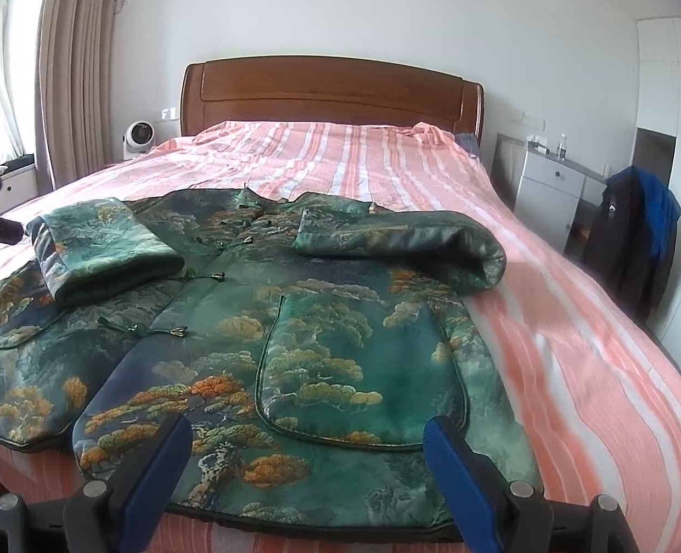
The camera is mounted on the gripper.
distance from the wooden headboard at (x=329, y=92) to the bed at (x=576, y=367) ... 198 centimeters
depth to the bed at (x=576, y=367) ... 29 centimeters
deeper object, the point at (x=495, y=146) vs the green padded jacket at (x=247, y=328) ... the point at (x=495, y=146)
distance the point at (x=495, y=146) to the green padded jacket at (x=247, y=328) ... 227 centimeters
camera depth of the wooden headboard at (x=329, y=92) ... 183 centimeters
